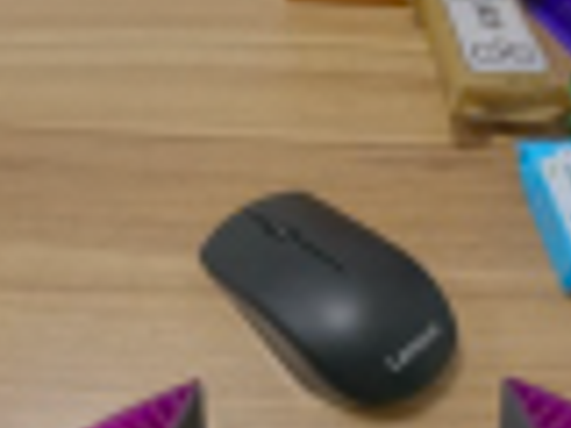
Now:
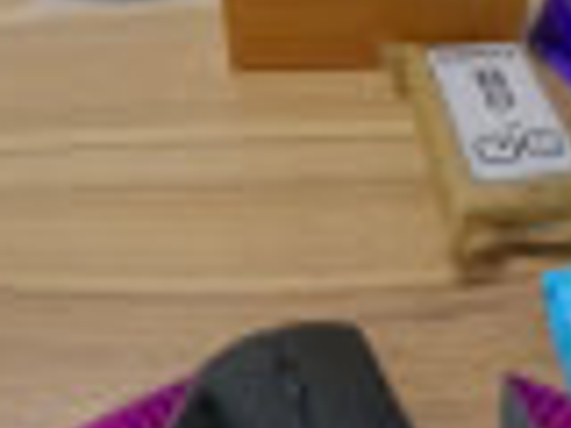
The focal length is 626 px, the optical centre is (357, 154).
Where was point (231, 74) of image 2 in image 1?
[286, 1]
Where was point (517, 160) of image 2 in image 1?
[502, 61]
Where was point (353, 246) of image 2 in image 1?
[378, 117]
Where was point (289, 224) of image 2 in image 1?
[330, 100]
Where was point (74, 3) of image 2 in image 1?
out of view
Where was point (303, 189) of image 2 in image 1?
[341, 79]
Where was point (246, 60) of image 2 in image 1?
out of view
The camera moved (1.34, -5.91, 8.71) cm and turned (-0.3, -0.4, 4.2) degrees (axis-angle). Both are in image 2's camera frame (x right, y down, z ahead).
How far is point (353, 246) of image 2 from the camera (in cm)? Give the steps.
Same point in image 1: (378, 117)
Lens distortion: small
Corrected for the turn = (378, 117) rotated by (0.3, 0.4, -4.2) degrees = (379, 112)
Disparity in y = 112 − 246 = -134 px
Pixels from centre = 112 − 154 = -42 px
Depth = (focal length × move down − pixels from centre × move ahead) / disparity = (626 × (-5.91) − (-42) × 8.71) / (-134) = (-3699.66 − (-365.82)) / (-134) = -3333.84 / (-134) = 24.9 cm
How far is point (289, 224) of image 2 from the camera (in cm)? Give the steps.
Same point in image 1: (330, 100)
Lens distortion: small
Corrected for the turn = (330, 100) rotated by (0.3, 0.4, -4.2) degrees = (330, 99)
Disparity in y = 99 − 224 = -125 px
Pixels from centre = 99 − 154 = -55 px
Depth = (focal length × move down − pixels from centre × move ahead) / disparity = (626 × (-5.91) − (-55) × 8.71) / (-125) = (-3699.66 − (-479.05)) / (-125) = -3220.61 / (-125) = 25.8 cm
